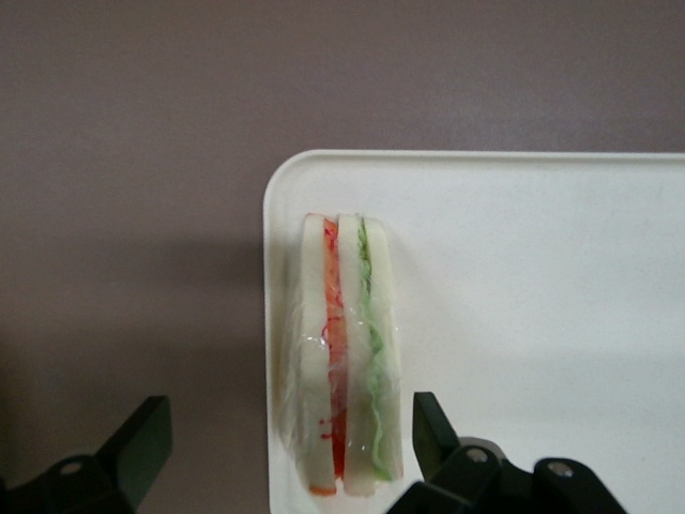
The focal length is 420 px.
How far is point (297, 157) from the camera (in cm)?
24.9
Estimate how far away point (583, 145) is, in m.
0.24
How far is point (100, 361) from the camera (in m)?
0.29
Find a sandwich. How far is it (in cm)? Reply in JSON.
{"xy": [345, 359], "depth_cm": 19.4}
